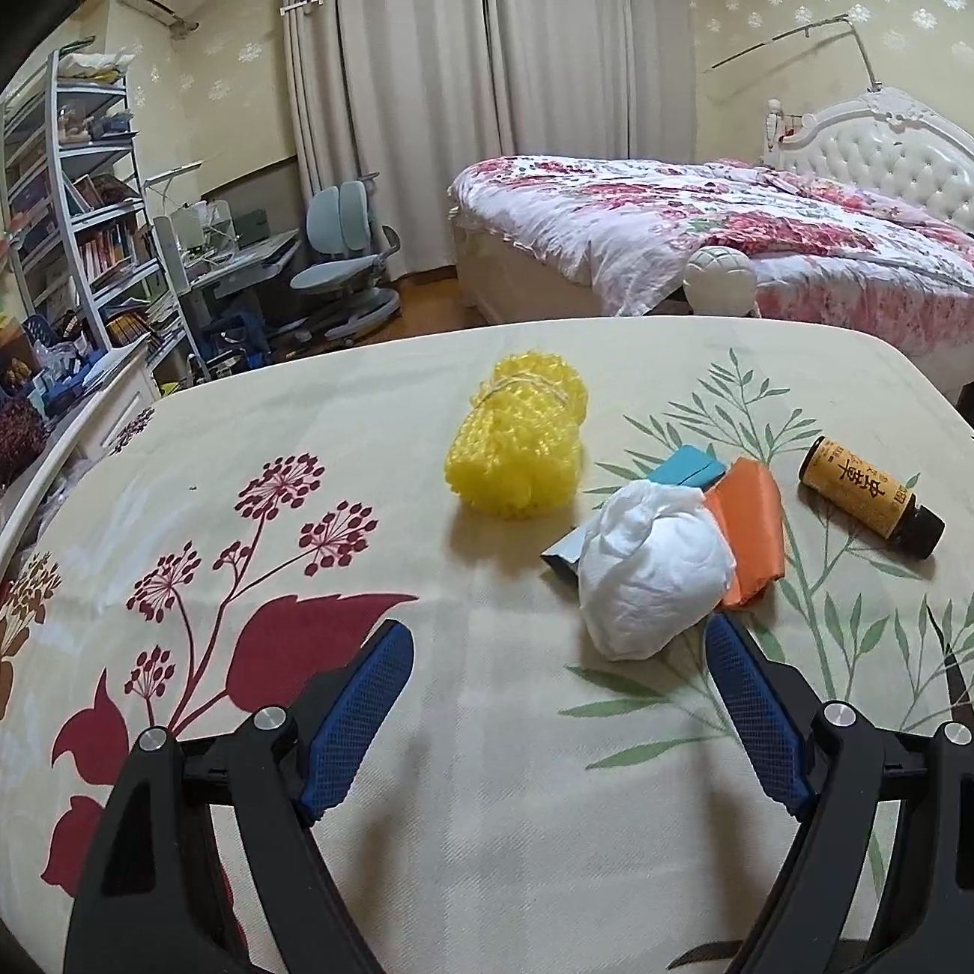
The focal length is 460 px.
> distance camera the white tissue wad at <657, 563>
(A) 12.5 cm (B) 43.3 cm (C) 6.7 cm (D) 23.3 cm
(A)
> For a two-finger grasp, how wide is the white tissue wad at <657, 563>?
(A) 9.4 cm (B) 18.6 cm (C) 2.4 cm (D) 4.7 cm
(D)
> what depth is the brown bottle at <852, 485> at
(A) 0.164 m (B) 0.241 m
(A)
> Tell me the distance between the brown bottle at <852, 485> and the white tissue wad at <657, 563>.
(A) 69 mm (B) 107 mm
(B)
